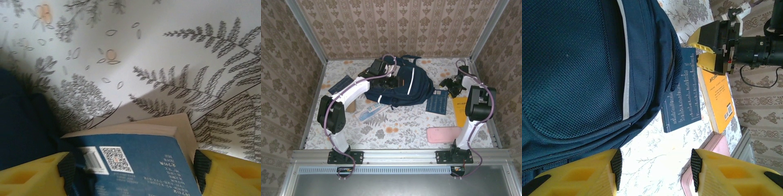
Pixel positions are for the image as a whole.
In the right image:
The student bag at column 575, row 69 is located 12.6 cm from the end effector's fingertips.
